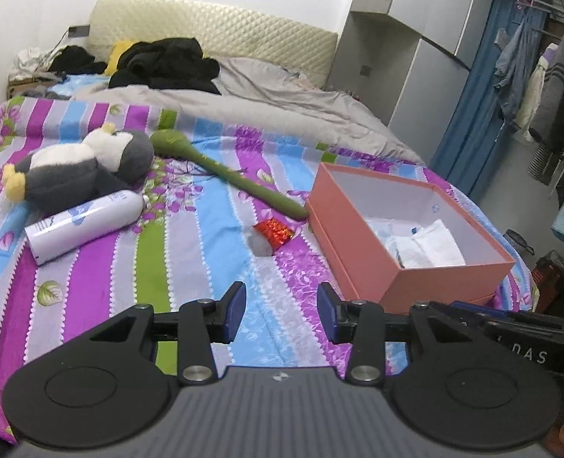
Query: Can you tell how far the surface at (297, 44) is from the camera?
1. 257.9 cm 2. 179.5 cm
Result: 2
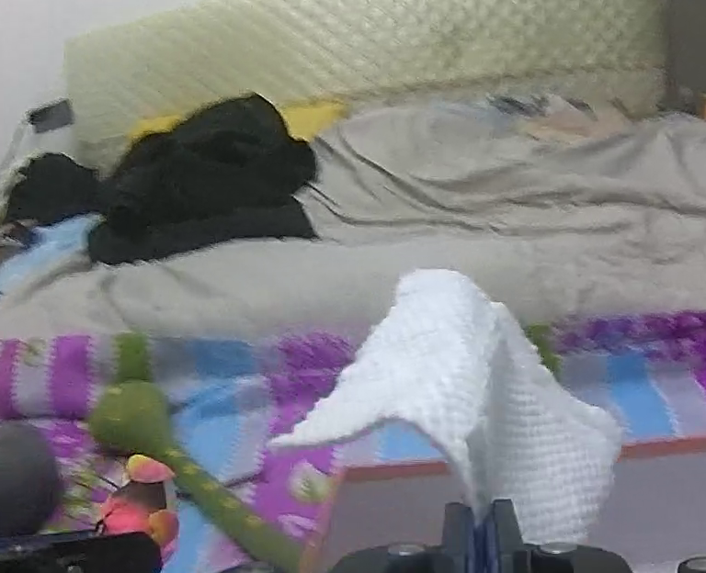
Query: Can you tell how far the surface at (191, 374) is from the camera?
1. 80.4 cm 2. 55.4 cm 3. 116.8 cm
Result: 1
